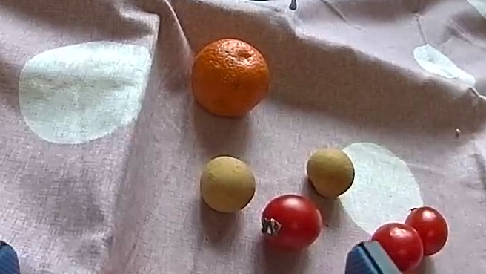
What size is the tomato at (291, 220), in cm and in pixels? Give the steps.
Real span ≈ 2.6 cm
Opposite edges: (291, 194), (291, 249)
Span in pixels = 249 - 194 = 55 px
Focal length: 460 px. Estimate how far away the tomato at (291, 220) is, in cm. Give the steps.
Depth = focal length · real span / span in pixels = 460 · 2.6 / 55 = 21.7 cm
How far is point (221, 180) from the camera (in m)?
0.209
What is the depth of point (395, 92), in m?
0.292
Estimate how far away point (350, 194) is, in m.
0.252
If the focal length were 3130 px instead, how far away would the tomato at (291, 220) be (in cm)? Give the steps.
Depth = focal length · real span / span in pixels = 3130 · 2.6 / 55 = 148.0 cm
